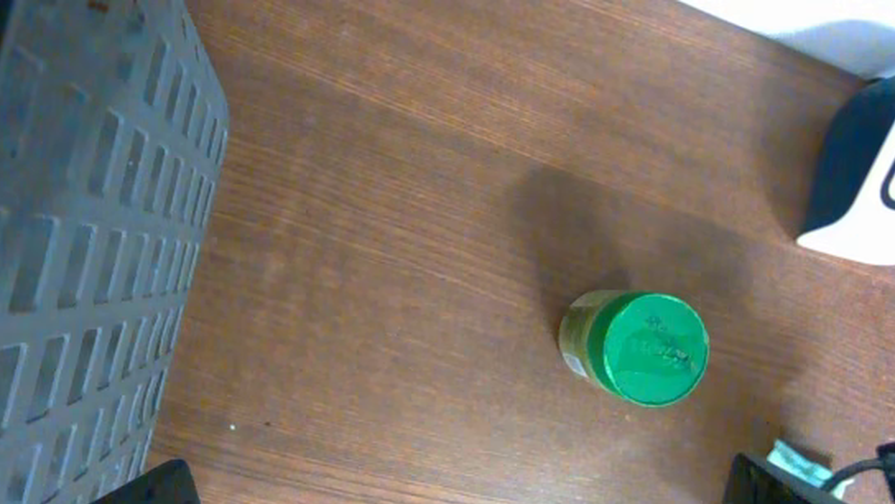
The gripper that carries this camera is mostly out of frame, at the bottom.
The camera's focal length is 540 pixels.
To center on the gray basket at pixel (x=81, y=117), the arm must translate left.
The distance between the lens and the gray basket at pixel (x=81, y=117) is fifteen centimetres.
